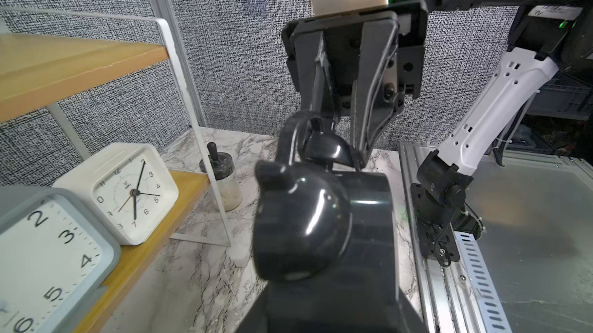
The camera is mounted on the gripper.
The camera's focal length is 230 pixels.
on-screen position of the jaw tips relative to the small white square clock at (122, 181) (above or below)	Below
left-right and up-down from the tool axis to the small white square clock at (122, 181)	Left 211mm, then down 35mm
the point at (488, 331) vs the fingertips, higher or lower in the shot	Lower
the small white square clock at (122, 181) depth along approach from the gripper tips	136mm
